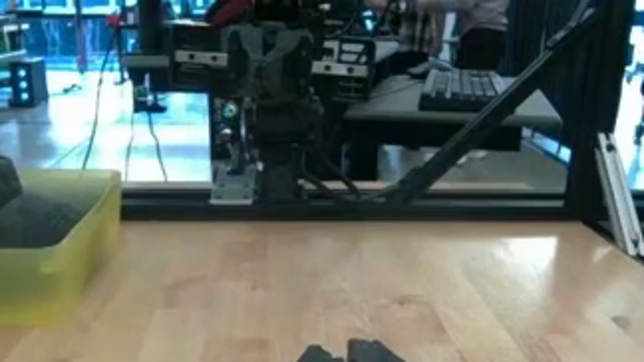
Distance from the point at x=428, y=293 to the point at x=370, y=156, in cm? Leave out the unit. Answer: 62.8
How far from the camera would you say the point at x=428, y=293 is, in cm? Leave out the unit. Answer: 57.0
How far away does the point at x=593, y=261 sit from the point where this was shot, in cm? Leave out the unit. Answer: 65.8
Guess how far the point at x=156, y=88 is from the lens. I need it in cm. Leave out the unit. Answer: 123.6
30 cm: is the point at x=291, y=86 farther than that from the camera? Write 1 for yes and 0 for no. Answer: 1
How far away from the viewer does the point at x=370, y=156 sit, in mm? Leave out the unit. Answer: 1181
